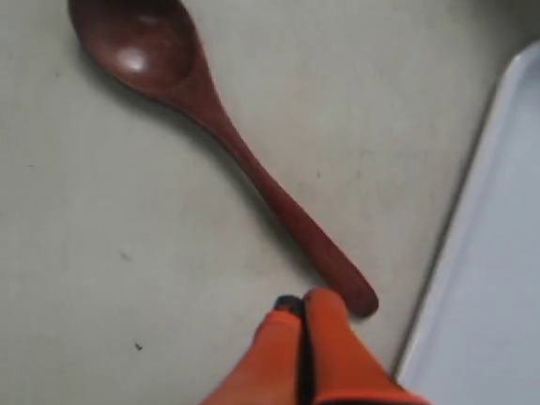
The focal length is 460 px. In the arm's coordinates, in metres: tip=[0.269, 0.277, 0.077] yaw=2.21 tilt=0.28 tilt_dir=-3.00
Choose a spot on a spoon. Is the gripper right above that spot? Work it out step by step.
Spoon: pixel (235, 149)
Going straight down, the gripper lands at: (273, 261)
Offset right in the picture ≈ -0.016 m
Offset up in the picture ≈ 0.048 m
Picture right, in the arm's axes = (cos(yaw), sin(yaw)) = (cos(2.21), sin(2.21)) = (-0.597, 0.803)
Picture up, in the arm's axes = (-sin(yaw), cos(yaw)) = (-0.803, -0.597)
Move = offset right · picture right + offset up · picture up = -0.016 · (-0.597, 0.803) + 0.048 · (-0.803, -0.597) = (-0.029, -0.042) m
New position = tip + move = (0.269, 0.277) + (-0.029, -0.042) = (0.240, 0.235) m
Length of the move = √((-0.029)² + (-0.042)²) = 0.051 m
Lined up (within 0.02 m)? 0.051 ≥ 0.02, so no
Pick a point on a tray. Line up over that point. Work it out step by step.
Tray: pixel (525, 272)
Going straight down, the gripper lands at: (273, 261)
Offset right in the picture ≈ 0.120 m
Offset up in the picture ≈ -0.006 m
Picture right, in the arm's axes = (cos(yaw), sin(yaw)) = (cos(2.21), sin(2.21)) = (-0.597, 0.803)
Picture up, in the arm's axes = (-sin(yaw), cos(yaw)) = (-0.803, -0.597)
Move = offset right · picture right + offset up · picture up = 0.120 · (-0.597, 0.803) + (-0.006) · (-0.803, -0.597) = (-0.067, 0.100) m
New position = tip + move = (0.269, 0.277) + (-0.067, 0.100) = (0.202, 0.377) m
Length of the move = √((-0.067)² + 0.100²) = 0.120 m
Lined up to begin with (within 0.02 m)? 0.120 ≥ 0.02, so no
